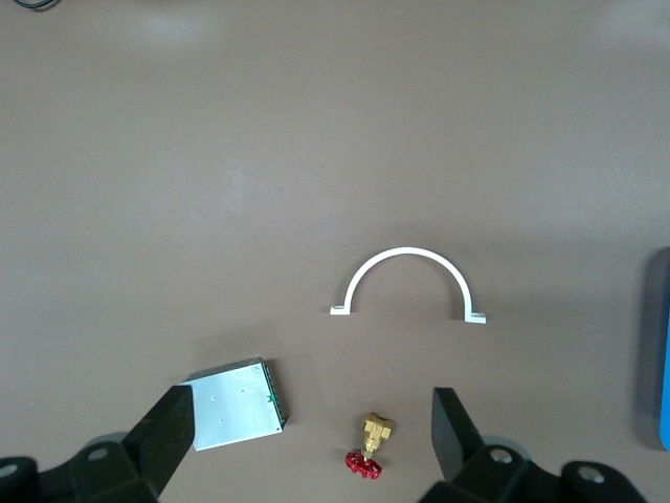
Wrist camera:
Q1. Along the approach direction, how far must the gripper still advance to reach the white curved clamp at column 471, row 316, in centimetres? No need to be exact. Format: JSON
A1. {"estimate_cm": 34}

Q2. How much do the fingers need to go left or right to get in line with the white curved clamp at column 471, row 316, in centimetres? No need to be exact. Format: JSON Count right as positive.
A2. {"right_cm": 18}

